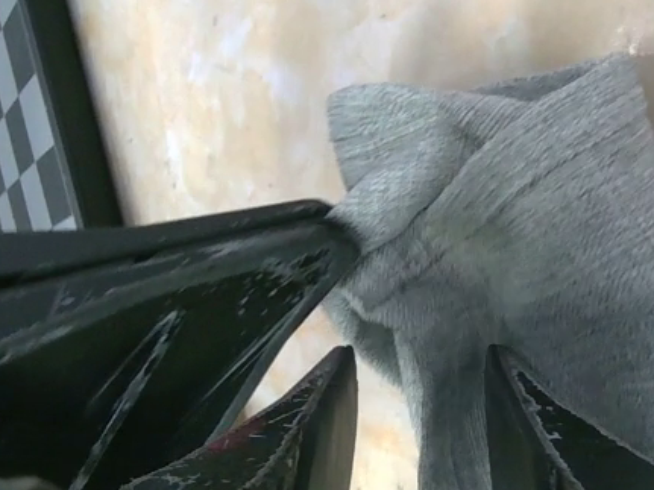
Query: Estimate how far from the lens the spot at (276, 69) is.
a: 0.141m b: 0.219m c: 0.091m
Result: b: 0.219m
Query: Estimate how far from the lens the spot at (410, 111) is.
a: 0.199m b: 0.134m c: 0.442m d: 0.297m
Result: b: 0.134m
Query: Estimate how far from the lens the spot at (477, 120) is.
a: 0.248m b: 0.125m c: 0.063m d: 0.491m
Result: b: 0.125m
Query: Estimate how far from the lens the spot at (6, 28) is.
a: 0.172m b: 1.761m c: 0.811m d: 0.373m
Result: d: 0.373m
Query: Estimate how far from the lens the spot at (430, 279) is.
a: 0.141m b: 0.667m c: 0.065m d: 0.307m
Result: a: 0.141m
Query: Estimate how far from the lens the spot at (607, 457) is.
a: 0.079m b: 0.145m
Result: a: 0.079m
